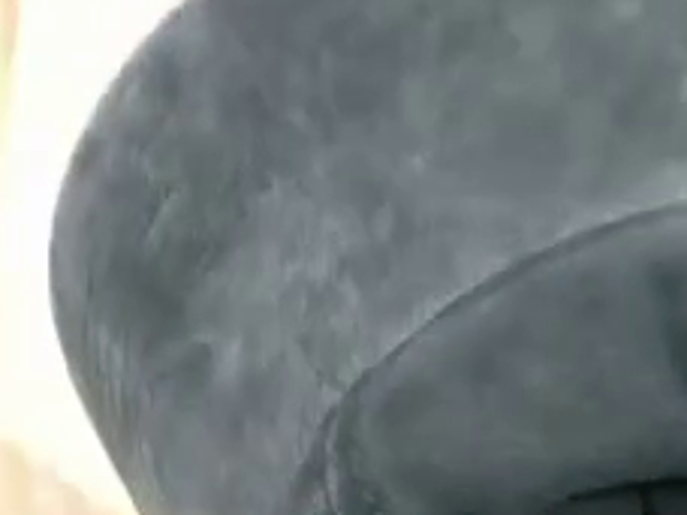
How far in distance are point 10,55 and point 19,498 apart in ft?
0.360

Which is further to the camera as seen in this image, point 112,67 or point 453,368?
point 112,67

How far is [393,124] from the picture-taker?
0.408ft

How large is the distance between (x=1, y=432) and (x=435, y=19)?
0.141 meters

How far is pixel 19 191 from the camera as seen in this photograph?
9.63 inches

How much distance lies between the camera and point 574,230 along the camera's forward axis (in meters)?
0.103

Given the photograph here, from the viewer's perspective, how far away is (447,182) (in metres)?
0.115

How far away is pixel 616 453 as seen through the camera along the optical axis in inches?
3.52

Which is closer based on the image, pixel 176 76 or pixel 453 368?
pixel 453 368

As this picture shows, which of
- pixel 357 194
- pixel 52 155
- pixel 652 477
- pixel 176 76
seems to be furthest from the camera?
pixel 52 155

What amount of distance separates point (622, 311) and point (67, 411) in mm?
154

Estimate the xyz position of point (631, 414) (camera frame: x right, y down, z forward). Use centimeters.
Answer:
(2.8, 1.5, 9.0)

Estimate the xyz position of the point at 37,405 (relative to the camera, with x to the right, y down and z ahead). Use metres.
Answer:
(-0.064, 0.032, 0.222)

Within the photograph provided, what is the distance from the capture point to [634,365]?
92 mm

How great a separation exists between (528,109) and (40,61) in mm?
173

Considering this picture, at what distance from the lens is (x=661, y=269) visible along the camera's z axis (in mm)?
94

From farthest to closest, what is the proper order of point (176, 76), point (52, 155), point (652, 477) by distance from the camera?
point (52, 155) > point (176, 76) > point (652, 477)

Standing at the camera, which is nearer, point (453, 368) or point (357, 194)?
point (453, 368)

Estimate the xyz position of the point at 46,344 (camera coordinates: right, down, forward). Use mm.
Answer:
(-63, 20, 227)

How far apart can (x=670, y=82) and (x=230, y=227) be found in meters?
0.060

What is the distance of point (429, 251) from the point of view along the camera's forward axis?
112 millimetres

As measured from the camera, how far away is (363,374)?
0.107m

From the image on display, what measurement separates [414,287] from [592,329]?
0.076ft
